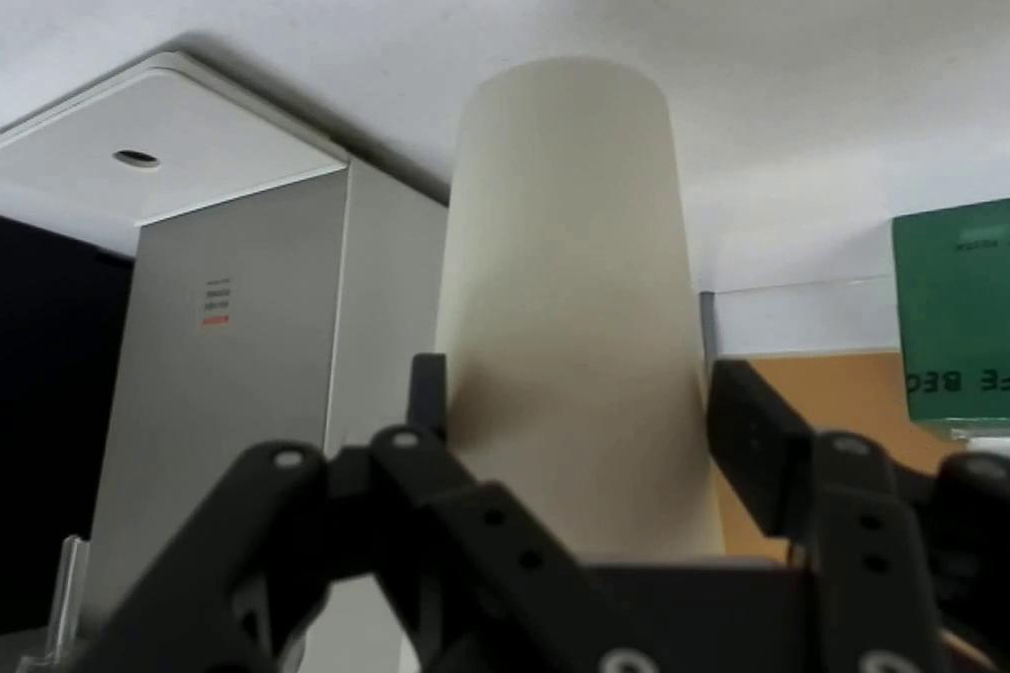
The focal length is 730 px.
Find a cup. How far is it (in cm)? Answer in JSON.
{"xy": [571, 252], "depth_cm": 16.0}
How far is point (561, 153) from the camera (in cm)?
17.1
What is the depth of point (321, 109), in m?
0.34
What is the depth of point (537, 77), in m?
0.18
